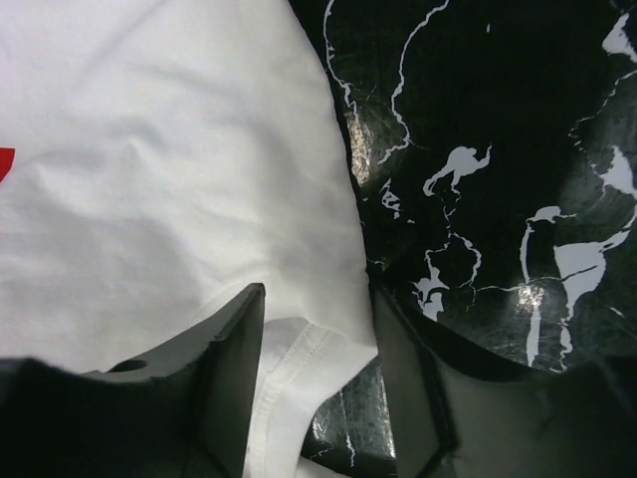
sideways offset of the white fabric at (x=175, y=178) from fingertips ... 60 mm left.
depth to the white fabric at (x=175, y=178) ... 164 mm.
